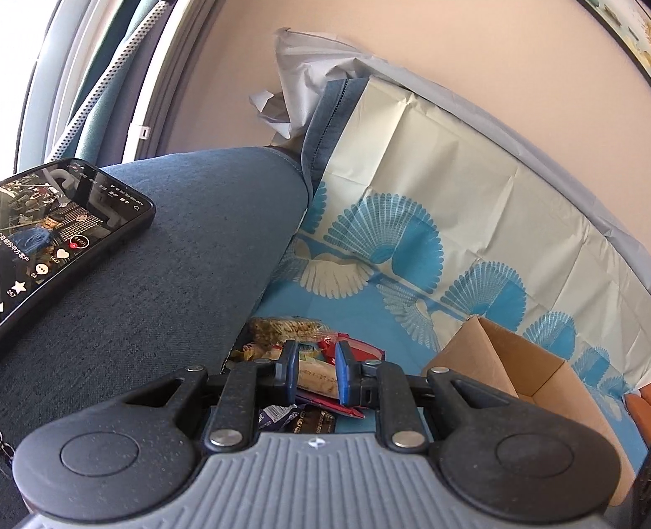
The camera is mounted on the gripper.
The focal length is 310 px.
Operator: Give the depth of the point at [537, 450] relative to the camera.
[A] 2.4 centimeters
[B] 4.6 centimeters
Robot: B
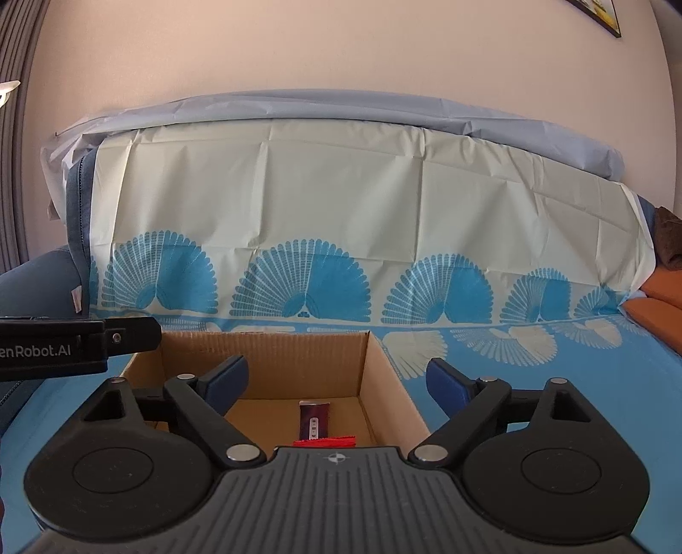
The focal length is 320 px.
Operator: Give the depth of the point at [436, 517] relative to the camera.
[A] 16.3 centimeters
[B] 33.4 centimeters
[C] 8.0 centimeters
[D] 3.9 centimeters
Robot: D
